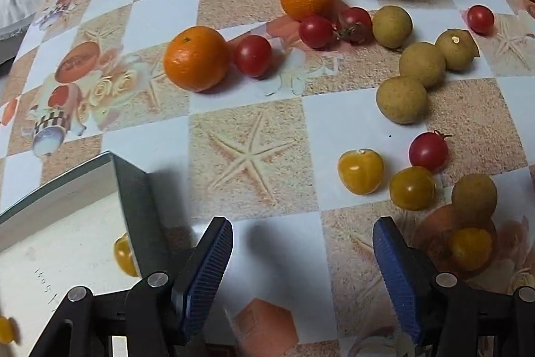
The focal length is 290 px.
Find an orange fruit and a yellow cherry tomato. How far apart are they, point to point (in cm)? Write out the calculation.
Orange fruit: at (195, 59), depth ≈ 14.1 cm
Yellow cherry tomato: at (361, 168), depth ≈ 12.9 cm
Gap in the image plane ≈ 9.9 cm
Depth gap = 14.1 - 12.9 = 1.2 cm
Total distance = sqrt(gap in the image plane^2 + depth gap^2) = sqrt(9.9^2 + 1.2^2) = 10.0 cm
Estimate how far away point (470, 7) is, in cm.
16.9
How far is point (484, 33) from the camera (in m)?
0.177
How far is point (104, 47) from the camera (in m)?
0.189
